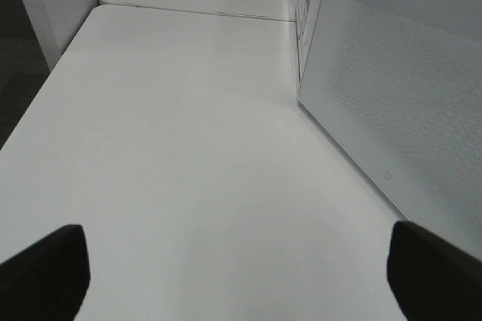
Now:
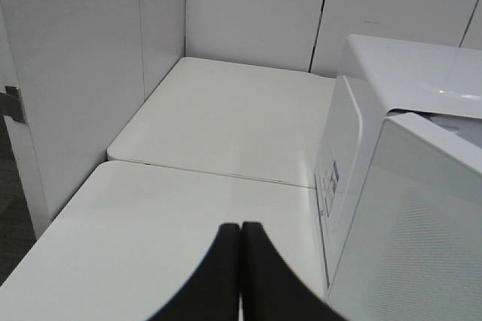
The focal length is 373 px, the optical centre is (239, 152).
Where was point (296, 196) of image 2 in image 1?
[278, 30]
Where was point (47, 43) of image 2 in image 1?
out of view
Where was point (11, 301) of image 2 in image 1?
[45, 105]
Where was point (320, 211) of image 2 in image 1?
[298, 36]
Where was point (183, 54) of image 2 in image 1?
out of view
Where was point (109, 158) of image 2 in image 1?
[101, 2]
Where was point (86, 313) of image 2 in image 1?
[107, 111]
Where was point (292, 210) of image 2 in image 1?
[274, 40]
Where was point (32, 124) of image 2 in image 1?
out of view
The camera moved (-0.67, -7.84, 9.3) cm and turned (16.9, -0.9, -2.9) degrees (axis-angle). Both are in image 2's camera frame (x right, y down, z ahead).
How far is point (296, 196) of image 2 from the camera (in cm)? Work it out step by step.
In image 1: (278, 30)
Lens distortion: small
With the camera's turn undone = (278, 30) rotated by (-16.9, 0.9, 2.9) degrees = (285, 146)
Parallax in y = 146 − 196 = -50 px
Pixels from centre = 146 − 152 = -6 px
Depth = (focal length × move down − pixels from centre × move ahead) / parallax = (373 × (-7.84) − (-6) × 9.3) / (-50) = (-2924.32 − (-55.8)) / (-50) = -2868.52 / (-50) = 57.4 cm
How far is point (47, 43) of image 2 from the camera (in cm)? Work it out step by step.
In image 1: out of view, so can't triangulate
Estimated depth ≈ 42.7 cm
